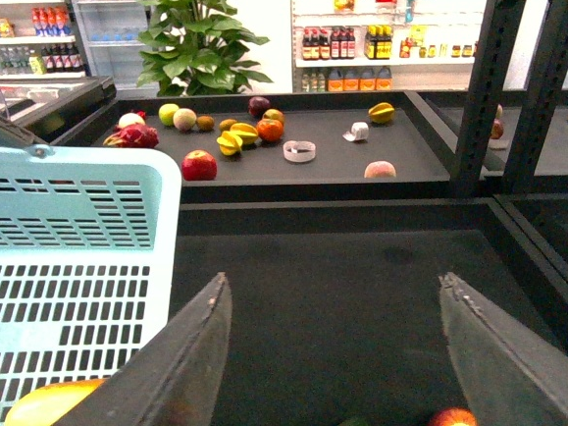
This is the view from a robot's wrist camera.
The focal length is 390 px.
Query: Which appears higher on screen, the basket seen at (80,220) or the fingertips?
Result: the basket seen at (80,220)
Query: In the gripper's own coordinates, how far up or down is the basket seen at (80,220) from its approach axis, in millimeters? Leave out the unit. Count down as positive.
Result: 178
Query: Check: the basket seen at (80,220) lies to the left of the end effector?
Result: yep
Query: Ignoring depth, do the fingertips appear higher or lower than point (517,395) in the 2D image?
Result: higher
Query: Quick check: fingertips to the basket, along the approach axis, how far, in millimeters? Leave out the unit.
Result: 293
